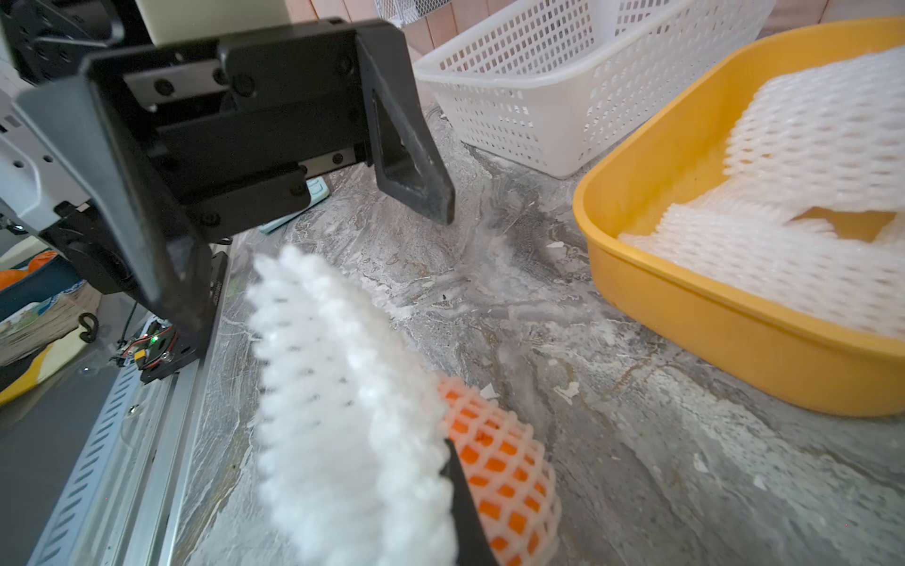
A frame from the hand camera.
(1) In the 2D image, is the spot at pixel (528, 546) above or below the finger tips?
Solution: Below.
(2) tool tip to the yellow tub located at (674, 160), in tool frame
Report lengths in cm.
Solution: Right by 17.8 cm, then up by 5.7 cm, then forward by 18.8 cm.
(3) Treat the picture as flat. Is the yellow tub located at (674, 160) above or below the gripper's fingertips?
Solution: Above.
